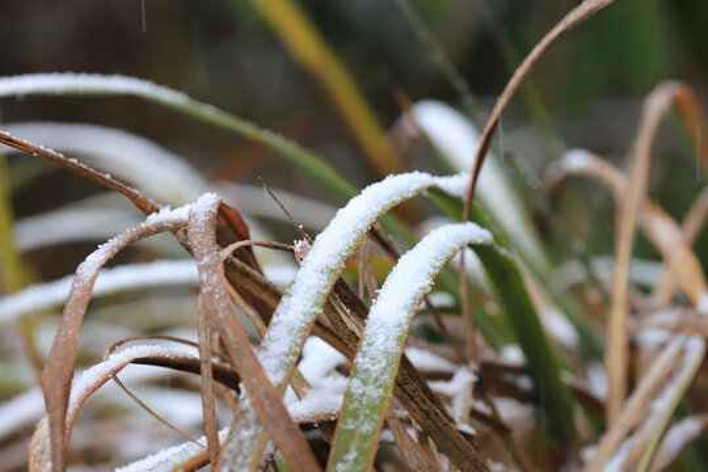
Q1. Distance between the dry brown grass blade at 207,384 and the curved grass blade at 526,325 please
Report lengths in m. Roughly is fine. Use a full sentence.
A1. The estimated distance from the curved grass blade at 526,325 to the dry brown grass blade at 207,384 is 0.18 meters.

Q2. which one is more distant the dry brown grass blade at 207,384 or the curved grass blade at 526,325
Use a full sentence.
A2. Between the curved grass blade at 526,325 and the dry brown grass blade at 207,384, the one that lies farther from the camera is the curved grass blade.

